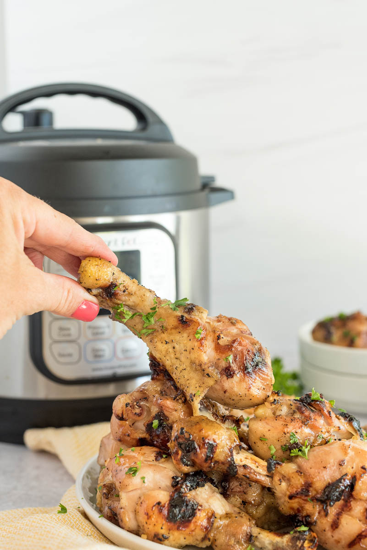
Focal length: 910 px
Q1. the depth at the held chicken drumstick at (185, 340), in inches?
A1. About 22 in from the camera.

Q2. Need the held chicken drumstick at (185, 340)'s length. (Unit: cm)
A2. About 14 cm.

